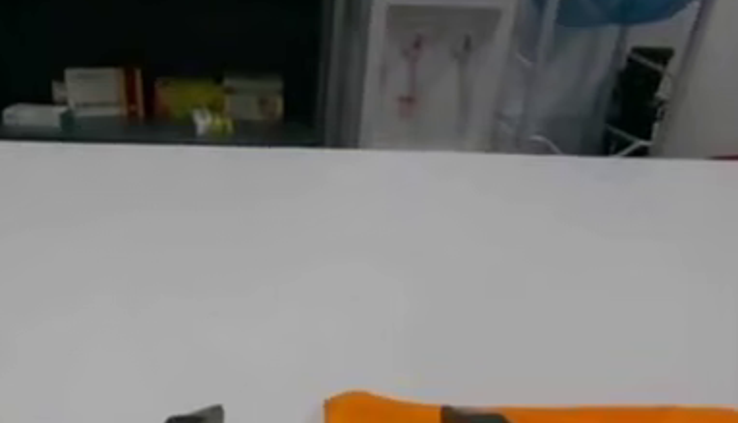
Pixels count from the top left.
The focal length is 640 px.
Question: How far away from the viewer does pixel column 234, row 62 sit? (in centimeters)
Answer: 162.9 cm

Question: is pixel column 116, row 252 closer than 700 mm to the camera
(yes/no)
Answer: Yes

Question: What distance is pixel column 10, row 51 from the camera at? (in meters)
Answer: 1.513 m

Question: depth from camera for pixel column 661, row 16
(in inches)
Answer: 54.5 in

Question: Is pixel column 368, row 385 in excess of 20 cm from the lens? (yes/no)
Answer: Yes

